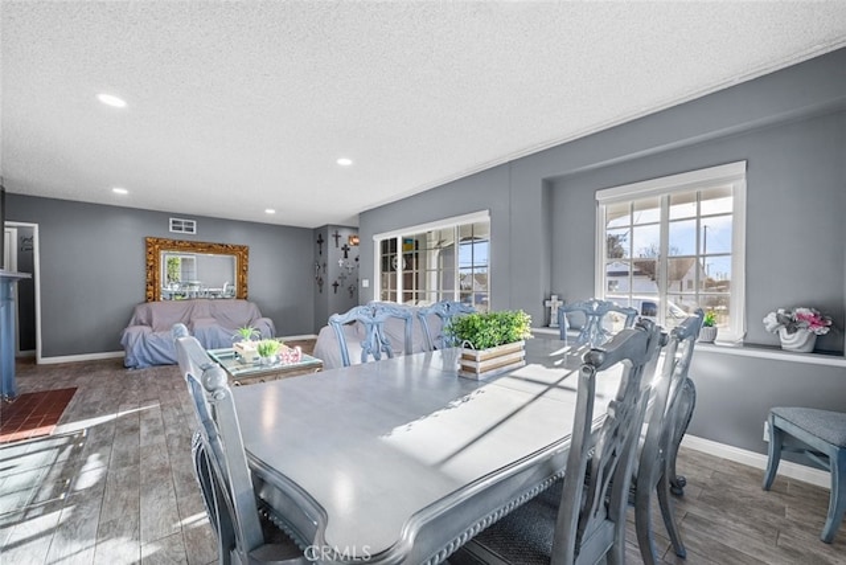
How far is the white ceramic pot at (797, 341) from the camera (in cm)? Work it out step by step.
Edges: (778, 335), (817, 338)
Real size ≈ 24.3 cm
Apparent size = √((817 − 778)² + (338 − 335)²) = 39 px
Focal length ≈ 350 px
Depth = focal length × real size / apparent size = 350 × 24.3 / 39 = 218.1 cm
